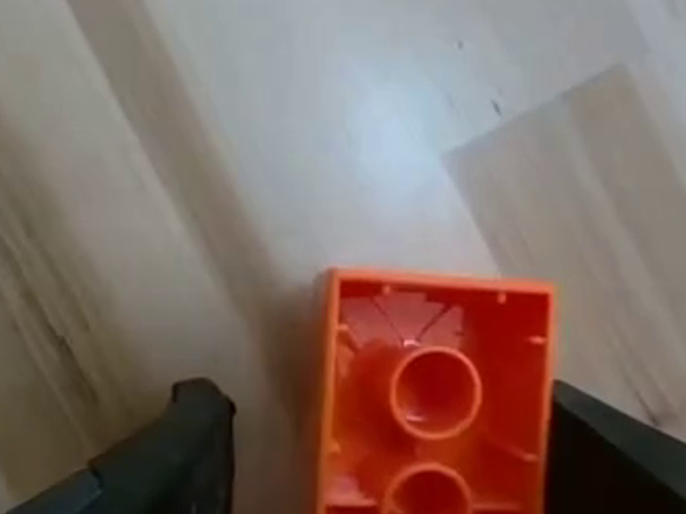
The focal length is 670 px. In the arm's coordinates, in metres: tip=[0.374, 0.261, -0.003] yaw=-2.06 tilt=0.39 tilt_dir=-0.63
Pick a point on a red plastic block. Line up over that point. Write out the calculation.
Red plastic block: at (436, 338)
Where the gripper would land: (377, 411)
Error right in the image ≈ 0.005 m
Error up in the image ≈ 0.013 m
Image right, in the arm's axes = (cos(yaw), sin(yaw)) = (cos(-2.06), sin(-2.06)) = (-0.470, -0.883)
Image up, in the arm's axes = (-sin(yaw), cos(yaw)) = (0.883, -0.470)
Move = error right × image right + error up × image up = 0.005 × (-0.470, -0.883) + 0.013 × (0.883, -0.470) = (0.009, -0.011) m
Goal = tip + move = (0.374, 0.261) + (0.009, -0.011) = (0.383, 0.250) m
Distance to move = √(0.009² + (-0.011)²) = 0.014 m
Lined up before moving (within 0.02 m)? 0.014 < 0.02, so yes
